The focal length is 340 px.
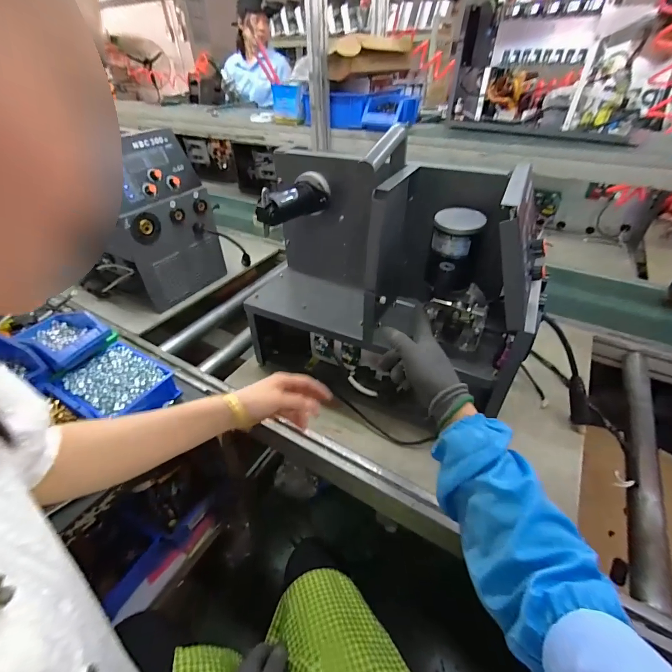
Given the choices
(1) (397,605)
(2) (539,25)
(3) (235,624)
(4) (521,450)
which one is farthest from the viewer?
(1) (397,605)

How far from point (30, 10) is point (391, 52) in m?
1.007

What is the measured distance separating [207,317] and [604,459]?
1.014 meters

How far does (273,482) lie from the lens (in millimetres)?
1319

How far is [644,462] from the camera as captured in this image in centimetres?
62.1

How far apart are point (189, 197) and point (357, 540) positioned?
123.6 centimetres

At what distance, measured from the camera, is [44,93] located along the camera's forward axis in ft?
0.462

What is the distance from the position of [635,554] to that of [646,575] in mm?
26

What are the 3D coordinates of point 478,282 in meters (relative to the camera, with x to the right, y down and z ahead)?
(0.255, -0.096, 0.612)

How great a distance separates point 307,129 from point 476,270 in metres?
0.749

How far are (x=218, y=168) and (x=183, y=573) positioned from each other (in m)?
2.017

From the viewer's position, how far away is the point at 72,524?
21.10 inches

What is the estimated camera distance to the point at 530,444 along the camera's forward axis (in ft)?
2.177

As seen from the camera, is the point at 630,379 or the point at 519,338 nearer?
the point at 519,338

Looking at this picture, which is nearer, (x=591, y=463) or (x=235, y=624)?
(x=591, y=463)

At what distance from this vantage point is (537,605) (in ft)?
0.973

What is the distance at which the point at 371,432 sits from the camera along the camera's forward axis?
66.0 centimetres

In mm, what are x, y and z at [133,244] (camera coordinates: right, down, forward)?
(-514, -233, 872)

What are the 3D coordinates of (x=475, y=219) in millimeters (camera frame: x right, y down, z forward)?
(206, -171, 506)

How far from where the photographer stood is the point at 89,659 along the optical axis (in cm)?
27.7

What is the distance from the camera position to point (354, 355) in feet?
2.378

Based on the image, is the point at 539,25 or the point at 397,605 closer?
the point at 539,25

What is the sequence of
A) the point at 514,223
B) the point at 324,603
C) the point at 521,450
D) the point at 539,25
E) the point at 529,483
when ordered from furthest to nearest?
the point at 539,25 → the point at 521,450 → the point at 324,603 → the point at 514,223 → the point at 529,483
